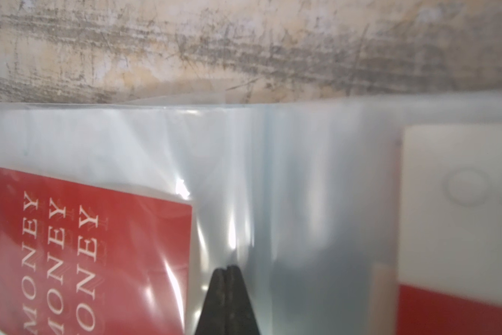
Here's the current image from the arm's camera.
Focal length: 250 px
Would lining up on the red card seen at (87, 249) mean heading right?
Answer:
no
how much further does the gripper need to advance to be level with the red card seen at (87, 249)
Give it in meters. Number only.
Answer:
0.019
